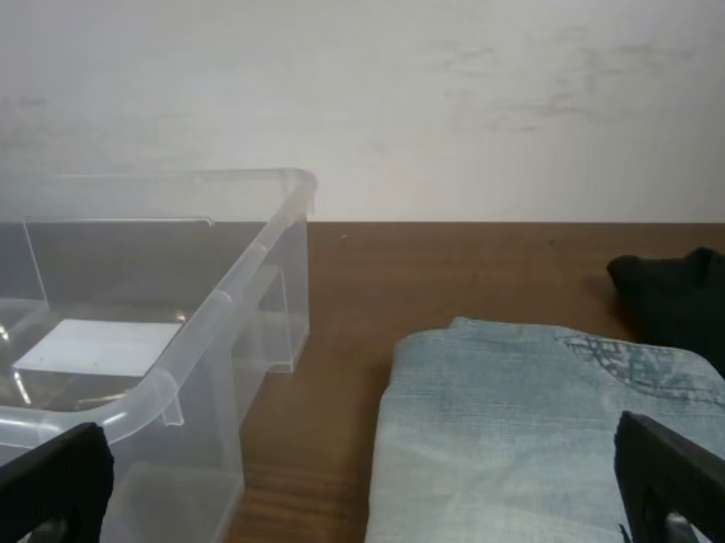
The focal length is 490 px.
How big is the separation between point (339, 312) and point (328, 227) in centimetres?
20.5

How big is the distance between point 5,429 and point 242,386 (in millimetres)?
151

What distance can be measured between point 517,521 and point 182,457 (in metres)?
0.159

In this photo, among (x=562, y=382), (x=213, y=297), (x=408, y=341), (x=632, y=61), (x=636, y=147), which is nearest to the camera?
(x=213, y=297)

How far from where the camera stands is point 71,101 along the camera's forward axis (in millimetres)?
615

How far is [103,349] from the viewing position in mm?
415

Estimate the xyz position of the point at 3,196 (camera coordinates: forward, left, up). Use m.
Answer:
(0.440, 0.335, 0.070)

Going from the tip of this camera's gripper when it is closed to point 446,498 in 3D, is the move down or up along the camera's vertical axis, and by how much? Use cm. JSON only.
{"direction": "down", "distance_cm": 7.5}

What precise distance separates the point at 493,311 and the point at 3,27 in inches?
26.36

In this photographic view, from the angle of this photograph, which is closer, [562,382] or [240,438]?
[562,382]

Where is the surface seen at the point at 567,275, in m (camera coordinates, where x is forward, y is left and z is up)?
(0.498, -0.205, -0.004)

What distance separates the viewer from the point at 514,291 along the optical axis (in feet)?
1.567

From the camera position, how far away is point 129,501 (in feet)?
0.676

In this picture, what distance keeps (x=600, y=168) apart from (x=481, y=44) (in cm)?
19.7

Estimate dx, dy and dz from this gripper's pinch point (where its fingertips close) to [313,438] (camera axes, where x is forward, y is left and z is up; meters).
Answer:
(0.232, 0.029, -0.077)

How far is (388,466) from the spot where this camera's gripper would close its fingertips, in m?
0.175

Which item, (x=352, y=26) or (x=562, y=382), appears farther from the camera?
(x=352, y=26)

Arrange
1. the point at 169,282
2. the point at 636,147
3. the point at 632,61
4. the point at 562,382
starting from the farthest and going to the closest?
1. the point at 636,147
2. the point at 632,61
3. the point at 169,282
4. the point at 562,382

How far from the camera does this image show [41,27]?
0.576 meters

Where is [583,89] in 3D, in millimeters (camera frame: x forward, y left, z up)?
(533, -238, 196)

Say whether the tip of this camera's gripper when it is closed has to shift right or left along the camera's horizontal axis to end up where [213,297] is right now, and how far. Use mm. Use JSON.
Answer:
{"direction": "left", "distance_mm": 68}

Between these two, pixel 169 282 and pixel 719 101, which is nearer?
pixel 169 282

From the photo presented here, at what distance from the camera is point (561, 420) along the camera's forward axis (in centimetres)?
26.5

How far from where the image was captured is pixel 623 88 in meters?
0.528

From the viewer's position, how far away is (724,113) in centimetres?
52.8

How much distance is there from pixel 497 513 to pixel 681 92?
1.644 ft

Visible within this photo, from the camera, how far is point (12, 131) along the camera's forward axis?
0.647 meters
